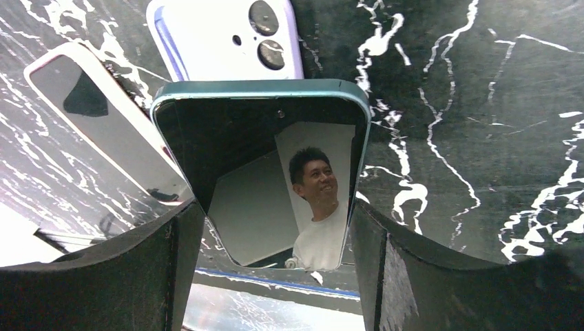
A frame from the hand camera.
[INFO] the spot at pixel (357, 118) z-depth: 3.8 in.
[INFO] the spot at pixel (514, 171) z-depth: 6.0 in.
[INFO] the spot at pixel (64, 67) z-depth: 7.7 in.
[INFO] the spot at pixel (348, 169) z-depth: 4.6 in.
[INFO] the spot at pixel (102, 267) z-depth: 2.6 in.
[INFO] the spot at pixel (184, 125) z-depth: 4.0 in.
